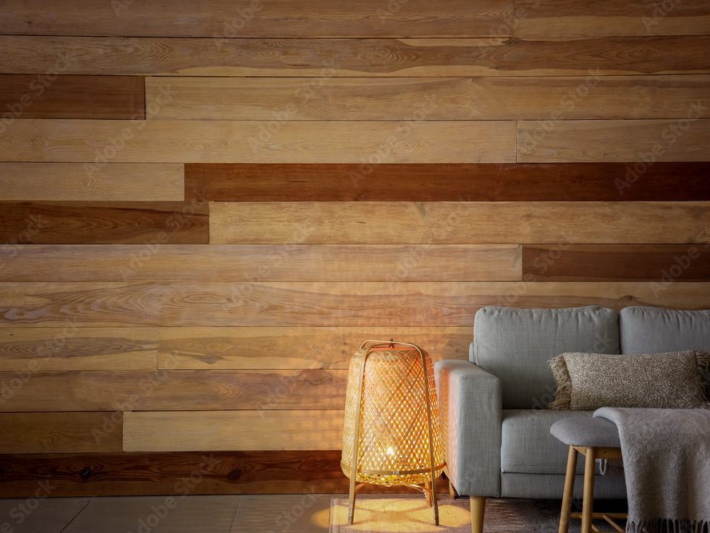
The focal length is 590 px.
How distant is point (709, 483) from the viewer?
181 cm

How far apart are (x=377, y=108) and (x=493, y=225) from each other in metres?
0.79

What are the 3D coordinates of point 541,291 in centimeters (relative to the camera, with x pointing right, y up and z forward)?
(89, -12, 287)

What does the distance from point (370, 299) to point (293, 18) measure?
1.37 metres

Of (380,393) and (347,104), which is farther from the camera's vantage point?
(347,104)

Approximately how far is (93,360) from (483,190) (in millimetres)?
1999

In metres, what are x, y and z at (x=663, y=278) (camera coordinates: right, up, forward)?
(1.47, -0.06, 2.88)

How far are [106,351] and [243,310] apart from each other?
665 mm

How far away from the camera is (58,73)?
9.00ft

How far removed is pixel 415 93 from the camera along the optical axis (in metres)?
2.82

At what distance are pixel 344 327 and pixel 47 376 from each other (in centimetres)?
140

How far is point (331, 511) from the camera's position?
8.31 feet

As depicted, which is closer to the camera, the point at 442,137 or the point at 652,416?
the point at 652,416

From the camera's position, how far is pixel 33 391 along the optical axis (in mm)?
2714

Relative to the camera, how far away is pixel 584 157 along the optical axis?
2.86 m

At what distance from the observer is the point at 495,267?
112 inches

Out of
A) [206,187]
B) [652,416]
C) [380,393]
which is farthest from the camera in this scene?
[206,187]

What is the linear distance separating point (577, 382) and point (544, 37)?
1616mm

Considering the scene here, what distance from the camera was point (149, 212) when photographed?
2770 millimetres

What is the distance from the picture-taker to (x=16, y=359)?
8.90 feet

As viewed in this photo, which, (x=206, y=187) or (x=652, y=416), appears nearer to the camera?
(x=652, y=416)

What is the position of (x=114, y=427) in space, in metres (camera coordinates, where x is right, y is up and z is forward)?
(-1.12, -0.75, 2.74)

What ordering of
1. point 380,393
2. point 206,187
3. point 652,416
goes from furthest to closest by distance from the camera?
point 206,187, point 380,393, point 652,416
